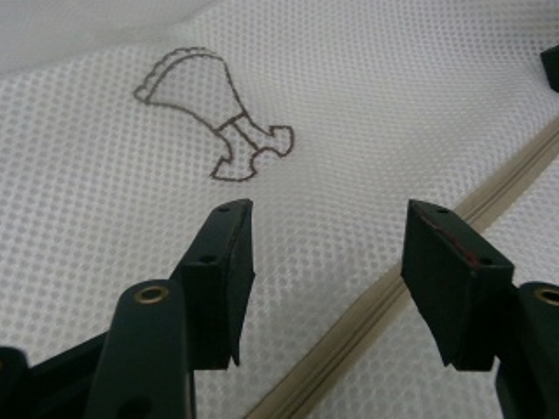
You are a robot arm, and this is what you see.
> Order the spot at pixel (303, 327) and the drawing located at (215, 131) by distance to the camera: which is closest? Use a full sentence.
For the spot at pixel (303, 327) versus the drawing located at (215, 131), closer to the camera is the spot at pixel (303, 327).
> Depth of the point located at (378, 306) from the viewer? Use a full sentence.
The depth of the point located at (378, 306) is 13.3 cm.
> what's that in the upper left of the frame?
A brown stitched-looking outline design
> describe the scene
A black two-fingered gripper is open over white mesh fabric. The fabric has a brown outlined design on it, and a tan ribbed strip runs diagonally across it. Nothing is held between the fingers.
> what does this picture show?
A wrist-camera view of an open black gripper above white mesh fabric with a brown outline design and a tan strip.
